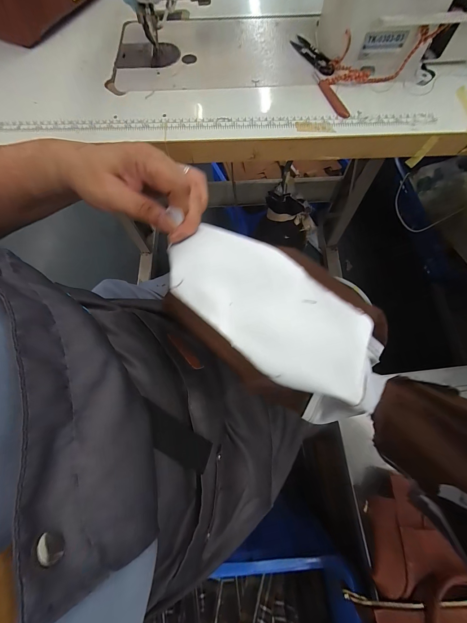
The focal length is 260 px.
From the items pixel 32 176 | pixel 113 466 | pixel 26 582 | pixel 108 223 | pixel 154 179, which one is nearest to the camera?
pixel 26 582

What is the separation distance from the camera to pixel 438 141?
0.362 metres

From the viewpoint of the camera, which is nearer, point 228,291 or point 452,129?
point 228,291

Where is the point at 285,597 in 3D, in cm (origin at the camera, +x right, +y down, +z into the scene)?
(12.7, 69.7, 63.7)

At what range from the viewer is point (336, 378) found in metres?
0.203

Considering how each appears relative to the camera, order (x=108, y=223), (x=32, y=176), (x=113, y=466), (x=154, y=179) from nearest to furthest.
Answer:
(x=113, y=466) → (x=154, y=179) → (x=32, y=176) → (x=108, y=223)

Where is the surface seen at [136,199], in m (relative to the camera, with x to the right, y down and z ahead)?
(-0.082, -0.096, 0.223)

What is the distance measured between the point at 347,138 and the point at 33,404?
44.8cm

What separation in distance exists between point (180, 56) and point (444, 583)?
0.852m

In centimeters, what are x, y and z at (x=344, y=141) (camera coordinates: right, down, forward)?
(15.4, -23.6, 36.3)

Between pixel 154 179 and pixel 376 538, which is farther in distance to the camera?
pixel 376 538

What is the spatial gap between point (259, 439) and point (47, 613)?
0.936ft

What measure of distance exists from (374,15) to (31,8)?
47.5cm

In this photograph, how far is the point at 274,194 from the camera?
1.706 ft

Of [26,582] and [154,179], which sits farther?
[154,179]

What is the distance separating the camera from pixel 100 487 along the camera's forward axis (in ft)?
0.517

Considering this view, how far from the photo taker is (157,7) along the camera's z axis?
362mm

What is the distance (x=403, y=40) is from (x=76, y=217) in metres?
1.305

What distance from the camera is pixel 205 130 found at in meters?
0.362

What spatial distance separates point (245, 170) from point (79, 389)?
3.356 ft

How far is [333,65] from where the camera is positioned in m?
0.386

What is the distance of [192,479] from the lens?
0.986 ft

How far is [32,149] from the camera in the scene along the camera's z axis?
0.227m
